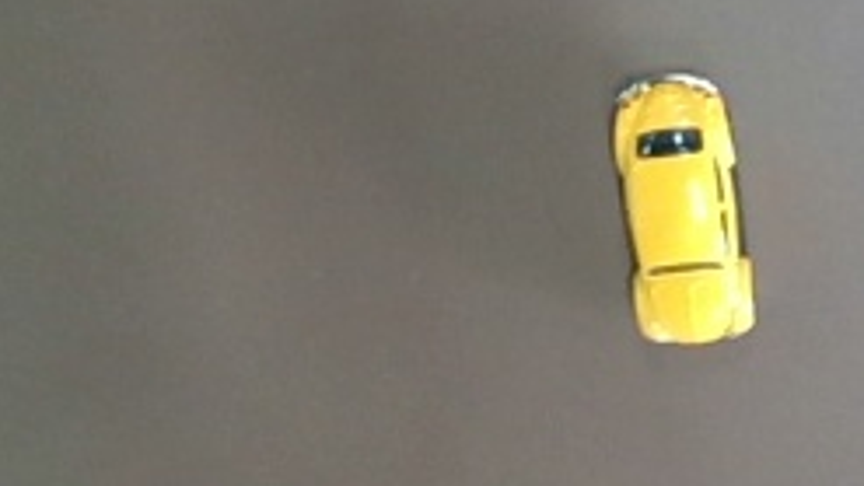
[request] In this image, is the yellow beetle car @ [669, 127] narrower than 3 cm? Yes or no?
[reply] no
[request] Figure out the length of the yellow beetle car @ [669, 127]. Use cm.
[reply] 10.6 cm end to end.
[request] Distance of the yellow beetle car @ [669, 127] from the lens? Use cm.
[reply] Estimated at 51.9 cm.
